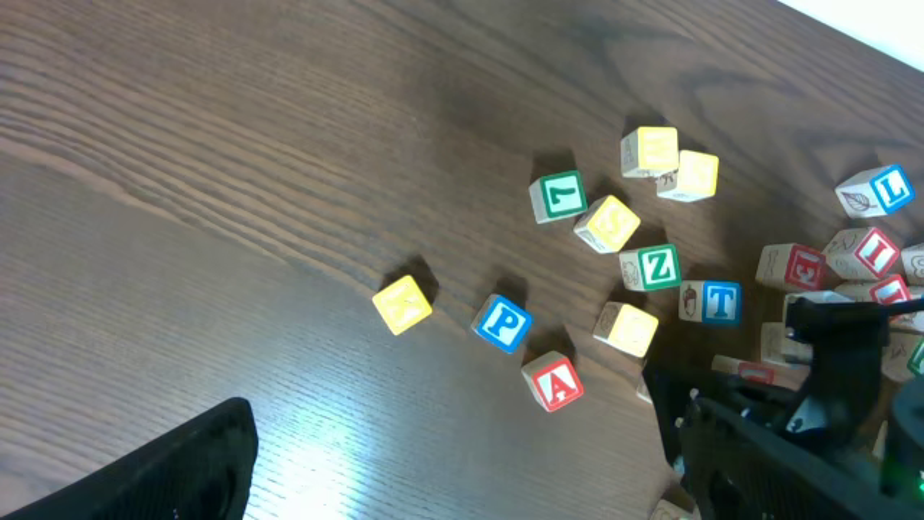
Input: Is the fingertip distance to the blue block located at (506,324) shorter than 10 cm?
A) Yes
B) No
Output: B
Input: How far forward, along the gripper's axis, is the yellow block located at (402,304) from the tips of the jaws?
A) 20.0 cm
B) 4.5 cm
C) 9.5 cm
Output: A
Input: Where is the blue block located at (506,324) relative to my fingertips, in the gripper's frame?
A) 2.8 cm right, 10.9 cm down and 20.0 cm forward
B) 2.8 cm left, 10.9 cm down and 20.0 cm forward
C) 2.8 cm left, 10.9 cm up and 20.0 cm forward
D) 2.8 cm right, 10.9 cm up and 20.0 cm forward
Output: A
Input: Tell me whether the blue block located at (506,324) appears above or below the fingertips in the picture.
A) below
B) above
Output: B
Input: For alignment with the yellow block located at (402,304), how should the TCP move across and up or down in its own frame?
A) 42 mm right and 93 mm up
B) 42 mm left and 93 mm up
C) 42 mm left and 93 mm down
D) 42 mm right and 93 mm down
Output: C
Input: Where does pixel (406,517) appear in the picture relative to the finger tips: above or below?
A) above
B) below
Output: B
